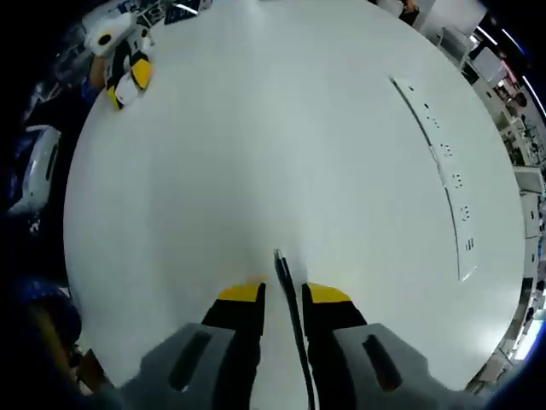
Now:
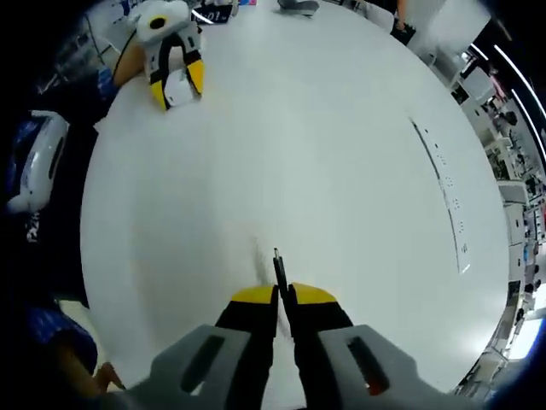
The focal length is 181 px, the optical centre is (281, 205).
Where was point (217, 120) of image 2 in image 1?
[150, 108]
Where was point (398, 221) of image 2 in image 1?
[349, 200]
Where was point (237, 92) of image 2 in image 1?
[174, 78]
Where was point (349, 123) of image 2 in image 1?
[286, 82]
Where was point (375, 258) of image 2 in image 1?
[299, 253]
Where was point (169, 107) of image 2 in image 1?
[121, 106]
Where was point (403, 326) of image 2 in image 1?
hidden
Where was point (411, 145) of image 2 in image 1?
[385, 102]
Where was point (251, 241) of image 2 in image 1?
[151, 221]
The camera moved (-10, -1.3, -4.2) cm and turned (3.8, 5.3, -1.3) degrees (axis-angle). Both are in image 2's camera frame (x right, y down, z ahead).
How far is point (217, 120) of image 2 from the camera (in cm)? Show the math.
In image 1: (150, 108)
Lens distortion: too large to triangulate
Estimated depth: about 19.2 cm
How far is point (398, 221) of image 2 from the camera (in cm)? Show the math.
In image 1: (349, 200)
Lens distortion: too large to triangulate
Estimated depth: about 18.5 cm
